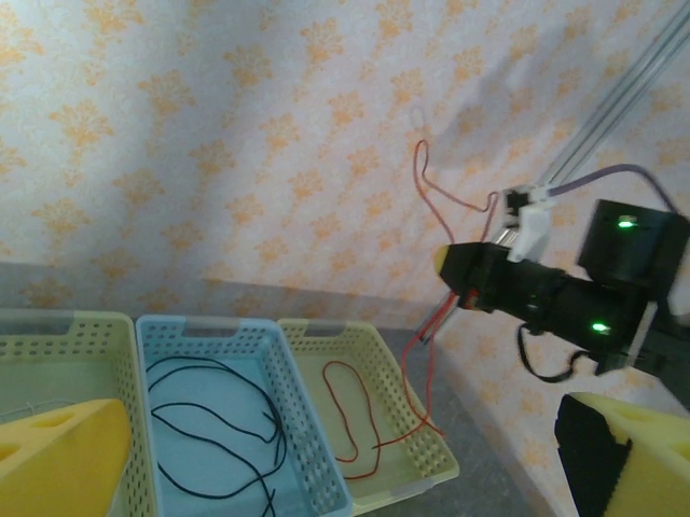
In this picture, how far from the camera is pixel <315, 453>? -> 53.8 cm.
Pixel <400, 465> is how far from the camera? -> 66.5 cm.
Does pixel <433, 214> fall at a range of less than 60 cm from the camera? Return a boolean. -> False
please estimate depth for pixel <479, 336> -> 94.1 cm.
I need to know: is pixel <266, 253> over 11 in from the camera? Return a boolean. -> True
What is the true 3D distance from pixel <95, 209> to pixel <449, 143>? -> 51.8 cm.
